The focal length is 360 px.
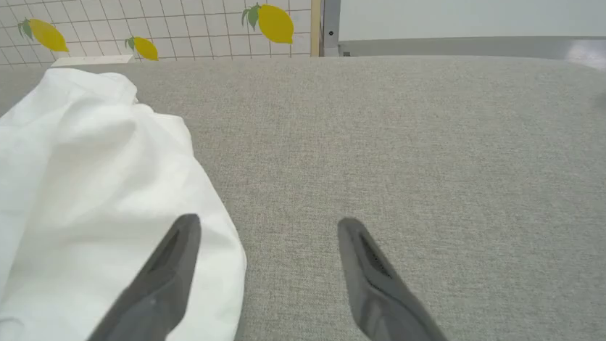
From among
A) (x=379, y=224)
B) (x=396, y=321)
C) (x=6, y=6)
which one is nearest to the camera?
(x=396, y=321)

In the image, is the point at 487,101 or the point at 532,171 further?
the point at 487,101

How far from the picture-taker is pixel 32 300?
0.415 ft

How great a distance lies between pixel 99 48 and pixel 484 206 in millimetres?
980

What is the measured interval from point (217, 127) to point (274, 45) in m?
0.659

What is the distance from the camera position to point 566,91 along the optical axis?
1.093ft

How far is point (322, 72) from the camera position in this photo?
1.159 feet

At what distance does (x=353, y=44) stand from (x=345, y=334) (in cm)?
101.0

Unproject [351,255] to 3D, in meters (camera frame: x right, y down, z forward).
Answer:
(0.013, 0.022, 0.094)

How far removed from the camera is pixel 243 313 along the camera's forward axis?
168 millimetres

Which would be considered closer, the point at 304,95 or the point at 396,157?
the point at 396,157

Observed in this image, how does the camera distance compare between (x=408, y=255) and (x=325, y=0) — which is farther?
(x=325, y=0)

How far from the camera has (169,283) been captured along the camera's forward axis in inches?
2.96

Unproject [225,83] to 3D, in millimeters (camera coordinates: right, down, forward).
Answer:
(-72, -81, 333)

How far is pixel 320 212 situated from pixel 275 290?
2.25 inches

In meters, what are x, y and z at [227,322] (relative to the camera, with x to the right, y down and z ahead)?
(-0.032, 0.067, 0.150)

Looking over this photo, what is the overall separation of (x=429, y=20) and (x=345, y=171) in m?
0.924

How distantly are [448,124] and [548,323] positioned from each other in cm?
15.5

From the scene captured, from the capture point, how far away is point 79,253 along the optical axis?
0.140 m

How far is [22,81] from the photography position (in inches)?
13.81

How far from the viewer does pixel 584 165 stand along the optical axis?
253 mm

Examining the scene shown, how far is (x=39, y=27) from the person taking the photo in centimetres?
84.4

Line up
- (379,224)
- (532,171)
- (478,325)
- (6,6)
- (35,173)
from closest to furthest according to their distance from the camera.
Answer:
(35,173) → (478,325) → (379,224) → (532,171) → (6,6)
